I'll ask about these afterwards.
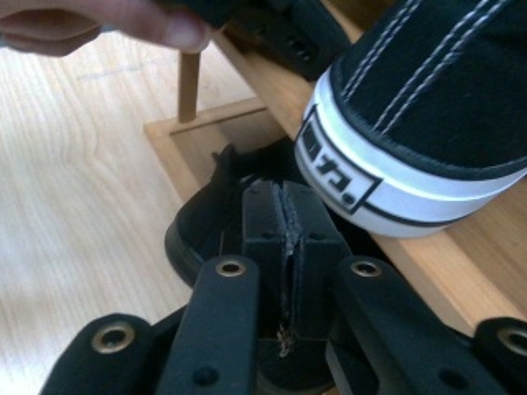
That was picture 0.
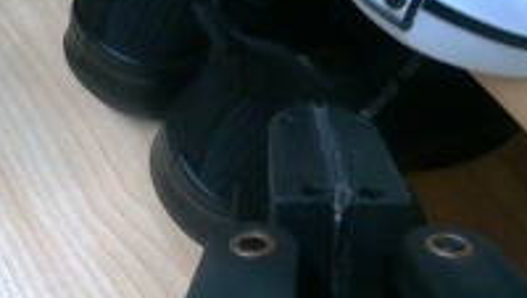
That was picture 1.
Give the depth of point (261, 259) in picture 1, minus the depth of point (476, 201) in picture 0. -4.3 centimeters
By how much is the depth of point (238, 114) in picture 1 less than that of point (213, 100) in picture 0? 21.2 centimeters
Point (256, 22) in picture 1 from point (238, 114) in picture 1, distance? 3.6 centimeters
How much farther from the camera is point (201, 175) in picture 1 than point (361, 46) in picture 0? 11.3 centimeters
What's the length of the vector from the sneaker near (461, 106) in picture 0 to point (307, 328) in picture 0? 7.4 centimeters
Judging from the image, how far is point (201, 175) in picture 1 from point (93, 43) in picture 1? 8.8 centimeters
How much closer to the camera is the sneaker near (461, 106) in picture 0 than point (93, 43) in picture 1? 16.4 centimeters
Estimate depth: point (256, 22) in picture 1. 21.4 centimeters
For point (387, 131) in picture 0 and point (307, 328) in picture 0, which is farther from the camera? point (387, 131) in picture 0
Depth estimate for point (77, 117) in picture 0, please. 36.4 centimeters
